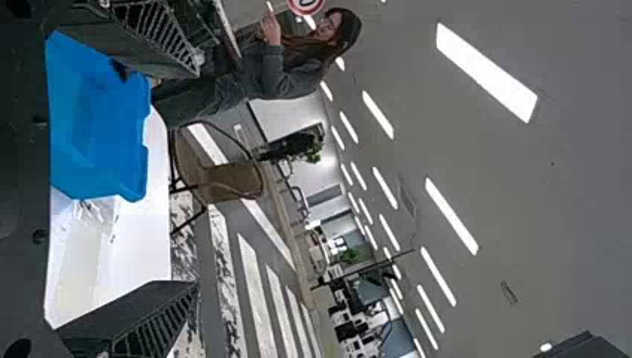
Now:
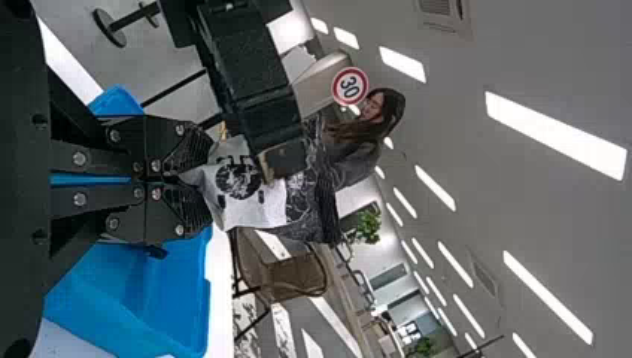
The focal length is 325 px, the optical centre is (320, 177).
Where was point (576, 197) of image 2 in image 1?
[492, 136]
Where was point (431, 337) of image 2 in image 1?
[355, 250]
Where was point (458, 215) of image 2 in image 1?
[395, 143]
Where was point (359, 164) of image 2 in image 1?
[305, 79]
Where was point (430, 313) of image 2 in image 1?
[357, 230]
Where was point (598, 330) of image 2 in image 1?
[484, 246]
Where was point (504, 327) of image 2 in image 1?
[416, 242]
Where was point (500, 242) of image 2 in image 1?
[424, 168]
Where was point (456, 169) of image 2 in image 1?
[400, 99]
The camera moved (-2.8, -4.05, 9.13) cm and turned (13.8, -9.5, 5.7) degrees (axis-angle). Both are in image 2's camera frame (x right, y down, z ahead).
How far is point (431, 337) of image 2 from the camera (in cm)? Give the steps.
Match in image 1: (355, 250)
Lens distortion: small
With the camera's turn undone = (355, 250) rotated by (-13.8, 9.5, -5.7) degrees = (429, 336)
Disparity in x = 429 - 431 = -2 px, too small to triangulate
Depth: about 757.6 cm
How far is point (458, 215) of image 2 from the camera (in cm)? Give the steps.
Match in image 1: (395, 143)
Lens distortion: small
With the camera's turn undone = (395, 143) rotated by (-13.8, 9.5, -5.7) degrees = (455, 211)
Disparity in y = 211 - 215 = -4 px, too small to triangulate
Depth: about 511.0 cm
